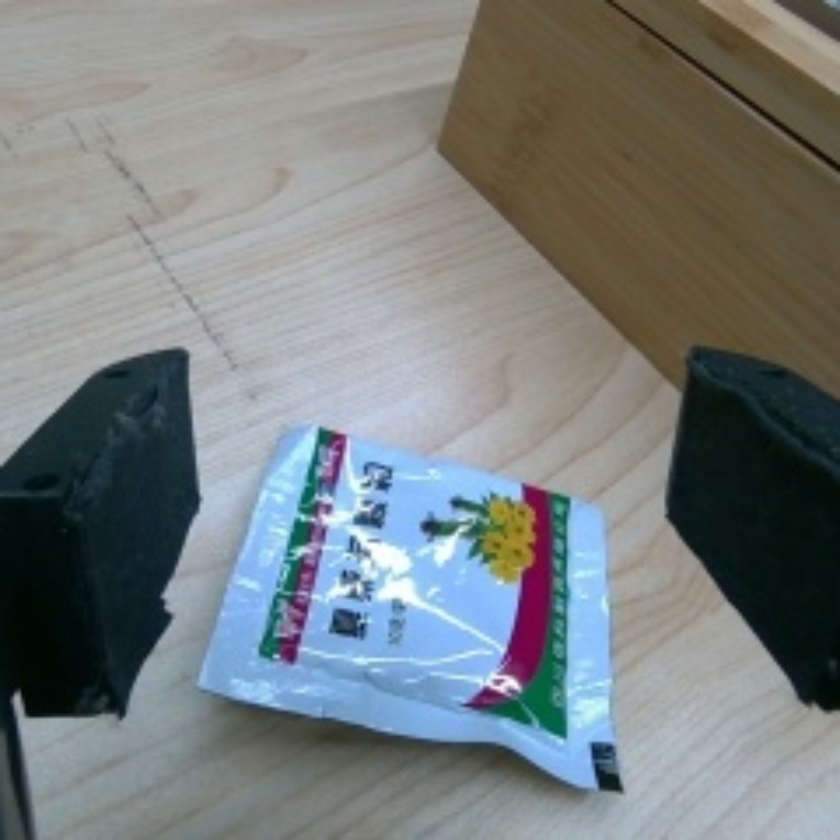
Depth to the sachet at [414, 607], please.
15.7 cm.
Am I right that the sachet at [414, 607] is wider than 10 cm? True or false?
false
